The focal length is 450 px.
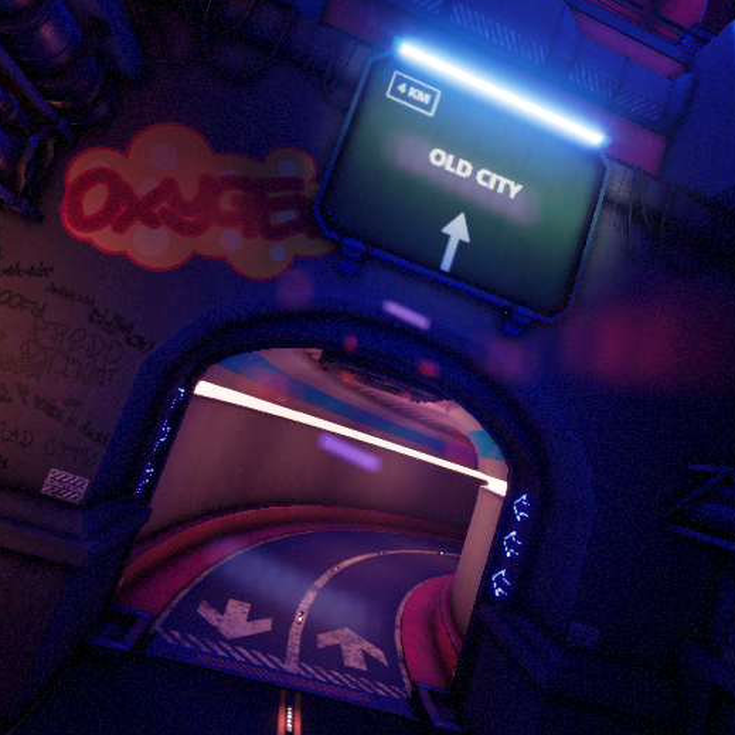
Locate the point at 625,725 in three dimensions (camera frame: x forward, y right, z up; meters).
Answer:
(12.14, 7.13, -9.89)

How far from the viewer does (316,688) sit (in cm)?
1496

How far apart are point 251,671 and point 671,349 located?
1703 cm

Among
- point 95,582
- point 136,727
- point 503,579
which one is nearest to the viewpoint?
point 136,727

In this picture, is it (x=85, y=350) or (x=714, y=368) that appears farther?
(x=714, y=368)

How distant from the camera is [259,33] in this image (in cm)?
1272

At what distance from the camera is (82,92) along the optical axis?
1095cm

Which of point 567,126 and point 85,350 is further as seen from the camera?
point 567,126

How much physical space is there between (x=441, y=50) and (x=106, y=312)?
1408 cm

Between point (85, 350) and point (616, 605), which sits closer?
point (85, 350)

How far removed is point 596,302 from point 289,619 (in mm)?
17524

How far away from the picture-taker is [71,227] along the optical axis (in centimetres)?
1174

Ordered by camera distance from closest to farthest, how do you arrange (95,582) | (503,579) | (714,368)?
(95,582), (714,368), (503,579)

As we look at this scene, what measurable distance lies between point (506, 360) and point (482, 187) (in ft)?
16.3

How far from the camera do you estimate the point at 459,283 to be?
40.3 feet

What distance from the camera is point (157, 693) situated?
41.4 ft

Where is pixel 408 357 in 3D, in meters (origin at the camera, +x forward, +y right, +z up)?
(15.33, 1.42, 0.33)

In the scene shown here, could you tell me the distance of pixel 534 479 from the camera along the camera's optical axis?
52.4 feet

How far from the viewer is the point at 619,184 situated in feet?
45.2

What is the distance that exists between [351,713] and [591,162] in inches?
735

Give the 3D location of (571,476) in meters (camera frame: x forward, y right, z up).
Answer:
(14.07, 6.47, -3.45)

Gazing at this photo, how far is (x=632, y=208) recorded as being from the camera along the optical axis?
14128mm

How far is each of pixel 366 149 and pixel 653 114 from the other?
39.6 ft
